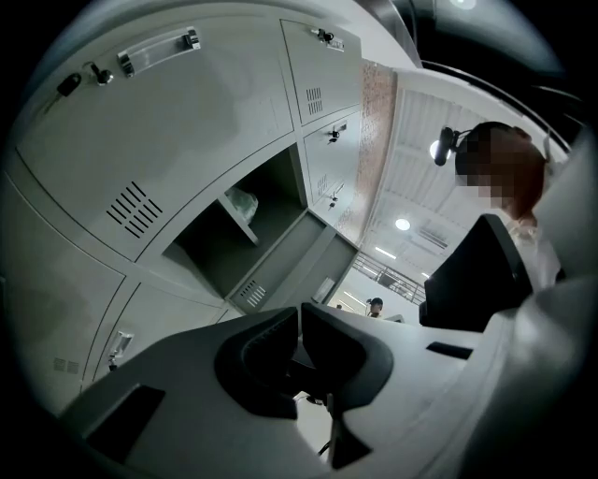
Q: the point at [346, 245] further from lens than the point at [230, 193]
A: Yes.
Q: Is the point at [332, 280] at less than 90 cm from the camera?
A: Yes.
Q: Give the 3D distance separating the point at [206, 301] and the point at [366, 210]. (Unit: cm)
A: Approx. 436.4 cm.
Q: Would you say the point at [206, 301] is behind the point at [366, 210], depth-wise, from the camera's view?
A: No.
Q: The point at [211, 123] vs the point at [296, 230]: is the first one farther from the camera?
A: No.
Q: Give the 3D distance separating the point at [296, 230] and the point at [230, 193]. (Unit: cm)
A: Approx. 26.3 cm.
